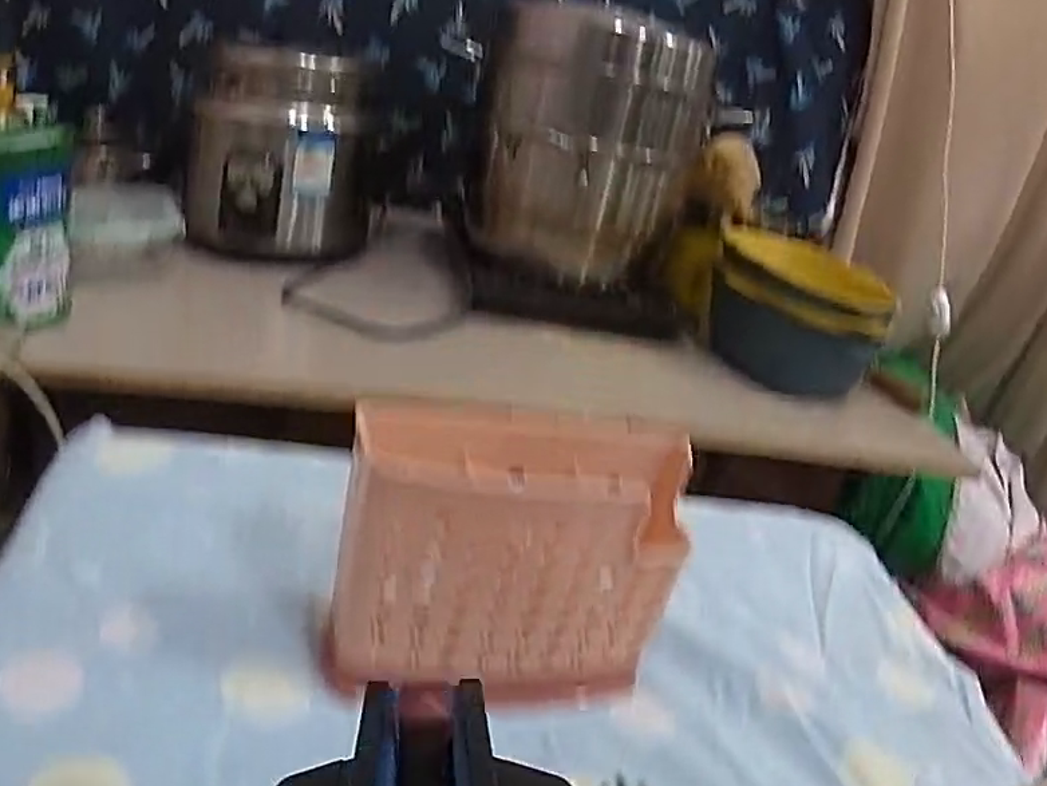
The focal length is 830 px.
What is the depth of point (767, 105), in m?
1.076
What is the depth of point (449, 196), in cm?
122.9
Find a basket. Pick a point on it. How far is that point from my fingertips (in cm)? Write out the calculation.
Where the fingertips would meet: at (421, 703), depth ≈ 13.1 cm
Basket: at (513, 553), depth ≈ 38.8 cm
Ahead = object depth - fingertip depth = 38.8 - 13.1 = 25.7 cm
Right of the fingertips ≈ 4.3 cm
Down from the fingertips ≈ -0.4 cm
Total distance = sqrt(ahead^2 + right^2 + down^2) = sqrt(25.7^2 + 4.3^2 + (-0.4)^2) = 26.1 cm
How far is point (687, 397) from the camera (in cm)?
82.4
